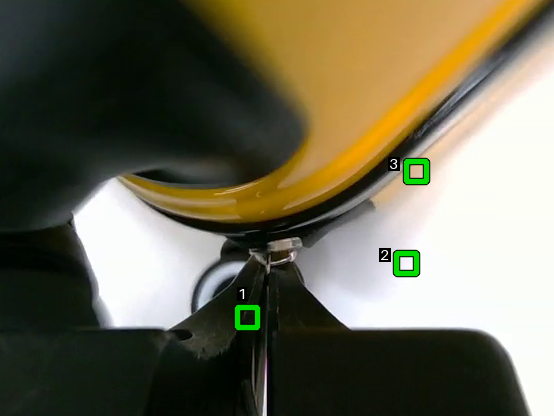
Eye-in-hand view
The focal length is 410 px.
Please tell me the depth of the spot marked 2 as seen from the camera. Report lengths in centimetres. 22.1
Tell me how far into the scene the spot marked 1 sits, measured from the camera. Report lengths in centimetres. 8.4
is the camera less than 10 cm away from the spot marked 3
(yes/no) No.
